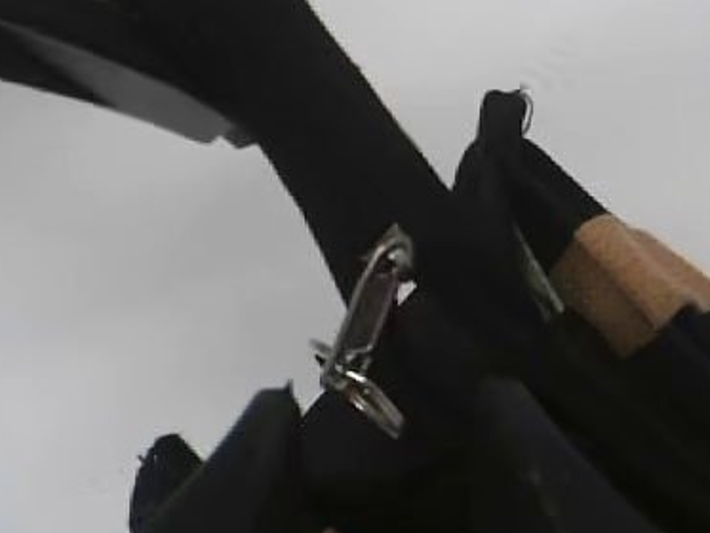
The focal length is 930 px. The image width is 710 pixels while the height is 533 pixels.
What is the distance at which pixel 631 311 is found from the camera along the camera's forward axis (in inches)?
7.24

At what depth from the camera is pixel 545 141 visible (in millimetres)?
382

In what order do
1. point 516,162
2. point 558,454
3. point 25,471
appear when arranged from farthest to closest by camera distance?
point 25,471 → point 516,162 → point 558,454

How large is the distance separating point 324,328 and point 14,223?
133 mm

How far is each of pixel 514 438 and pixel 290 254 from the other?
27.7 cm

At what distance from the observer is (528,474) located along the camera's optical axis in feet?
0.306

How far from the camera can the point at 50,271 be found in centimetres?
37.6

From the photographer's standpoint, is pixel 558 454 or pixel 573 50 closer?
pixel 558 454

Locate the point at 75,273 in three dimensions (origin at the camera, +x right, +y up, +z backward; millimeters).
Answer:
(-110, -3, -375)

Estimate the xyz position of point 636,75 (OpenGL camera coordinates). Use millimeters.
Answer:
(119, 81, -390)

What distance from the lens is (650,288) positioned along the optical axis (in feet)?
0.592

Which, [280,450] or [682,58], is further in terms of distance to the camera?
[682,58]

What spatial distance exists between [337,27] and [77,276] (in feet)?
0.497

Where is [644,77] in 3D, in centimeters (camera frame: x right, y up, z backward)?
(12.2, 8.0, -39.0)

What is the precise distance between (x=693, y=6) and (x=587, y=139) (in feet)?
0.265

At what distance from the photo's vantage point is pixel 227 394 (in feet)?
1.166

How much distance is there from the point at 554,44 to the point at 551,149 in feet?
0.163

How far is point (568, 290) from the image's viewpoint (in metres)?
0.194

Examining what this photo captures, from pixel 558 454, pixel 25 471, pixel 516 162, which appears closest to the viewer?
pixel 558 454

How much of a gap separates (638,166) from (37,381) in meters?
0.251

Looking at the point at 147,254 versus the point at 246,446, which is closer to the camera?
the point at 246,446

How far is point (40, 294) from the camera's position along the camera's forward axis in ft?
1.225

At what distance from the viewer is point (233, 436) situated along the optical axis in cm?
10.3
